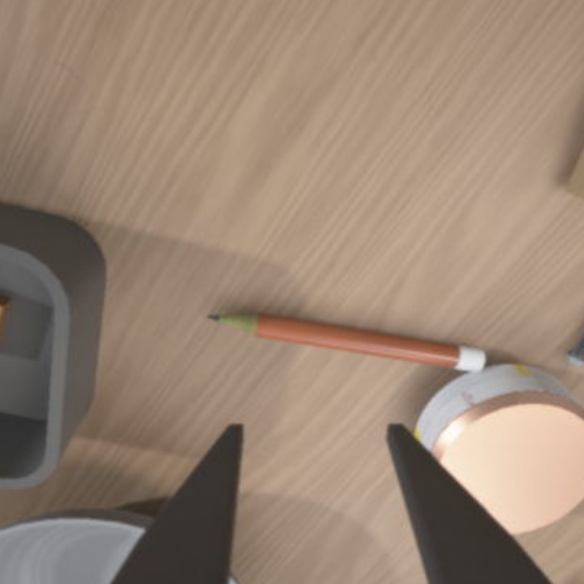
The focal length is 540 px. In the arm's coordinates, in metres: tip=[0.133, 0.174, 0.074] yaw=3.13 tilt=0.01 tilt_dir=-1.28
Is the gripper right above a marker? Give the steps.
Marker: pixel (356, 340)
Going straight down, the gripper lands at: (302, 288)
Error right in the picture ≈ 0.025 m
Error up in the picture ≈ -0.022 m
Picture right, in the arm's axes = (cos(yaw), sin(yaw)) = (cos(3.13), sin(3.13)) = (-1.000, 0.012)
Picture up, in the arm's axes = (-sin(yaw), cos(yaw)) = (-0.012, -1.000)
Move = error right × picture right + error up × picture up = 0.025 × (-1.000, 0.012) + (-0.022) × (-0.012, -1.000) = (-0.025, 0.022) m
Target = tip + move = (0.133, 0.174) + (-0.025, 0.022) = (0.108, 0.196) m
Distance to move = √((-0.025)² + 0.022²) = 0.033 m
Lined up (within 0.02 m)? 0.033 ≥ 0.02, so no
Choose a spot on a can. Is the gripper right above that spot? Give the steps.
Can: pixel (514, 443)
Going straight down, the gripper lands at: (302, 288)
Error right in the picture ≈ 0.097 m
Error up in the picture ≈ -0.063 m
Picture right, in the arm's axes = (cos(yaw), sin(yaw)) = (cos(3.13), sin(3.13)) = (-1.000, 0.012)
Picture up, in the arm's axes = (-sin(yaw), cos(yaw)) = (-0.012, -1.000)
Move = error right × picture right + error up × picture up = 0.097 × (-1.000, 0.012) + (-0.063) × (-0.012, -1.000) = (-0.096, 0.064) m
Target = tip + move = (0.133, 0.174) + (-0.096, 0.064) = (0.037, 0.238) m
Distance to move = √((-0.096)² + 0.064²) = 0.115 m
Lined up (within 0.02 m)? 0.115 ≥ 0.02, so no
